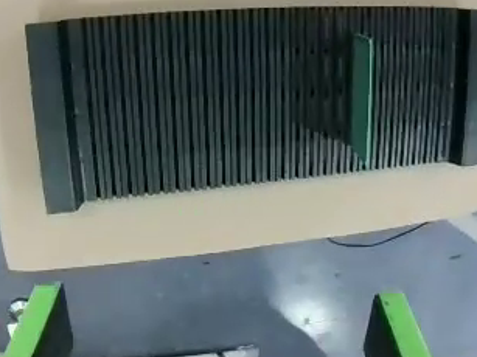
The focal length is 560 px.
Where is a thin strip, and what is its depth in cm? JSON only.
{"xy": [361, 97], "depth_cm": 52.7}
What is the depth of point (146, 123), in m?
0.53
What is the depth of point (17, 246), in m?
0.56
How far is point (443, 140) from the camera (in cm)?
60.4
